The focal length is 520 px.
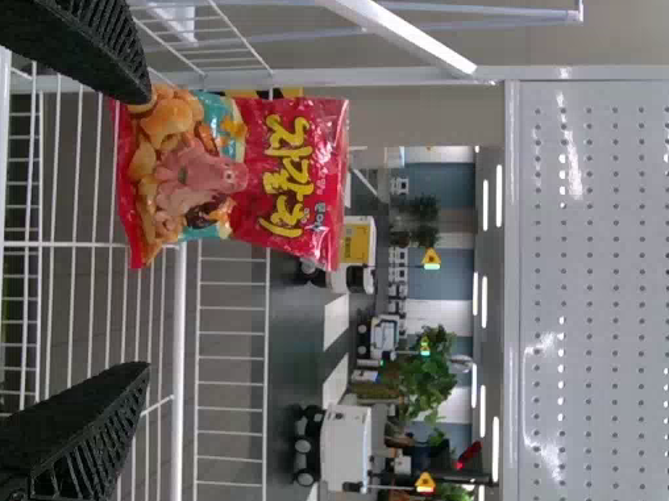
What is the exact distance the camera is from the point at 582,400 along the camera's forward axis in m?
0.50

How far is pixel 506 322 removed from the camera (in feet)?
1.68

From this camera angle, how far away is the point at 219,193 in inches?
18.18

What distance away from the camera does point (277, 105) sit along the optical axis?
49.3 centimetres

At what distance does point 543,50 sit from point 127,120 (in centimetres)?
134.4

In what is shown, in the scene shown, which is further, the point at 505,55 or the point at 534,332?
the point at 505,55

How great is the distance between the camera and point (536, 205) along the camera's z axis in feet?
1.67

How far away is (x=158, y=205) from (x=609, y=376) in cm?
45.2

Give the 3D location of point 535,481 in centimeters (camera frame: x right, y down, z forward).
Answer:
(19.9, 22.9, 50.9)

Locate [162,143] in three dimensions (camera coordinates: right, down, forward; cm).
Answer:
(-14.5, -9.0, 43.9)

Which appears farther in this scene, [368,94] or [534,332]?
[368,94]

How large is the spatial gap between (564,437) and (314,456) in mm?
4658

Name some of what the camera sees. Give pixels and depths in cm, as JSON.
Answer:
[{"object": "perforated panel", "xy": [601, 314], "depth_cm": 49.9}]

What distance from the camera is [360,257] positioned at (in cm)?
471.0

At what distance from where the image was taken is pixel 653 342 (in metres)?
0.49

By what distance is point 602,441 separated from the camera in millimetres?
500

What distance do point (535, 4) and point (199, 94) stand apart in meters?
1.33

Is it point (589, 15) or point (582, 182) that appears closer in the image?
point (582, 182)
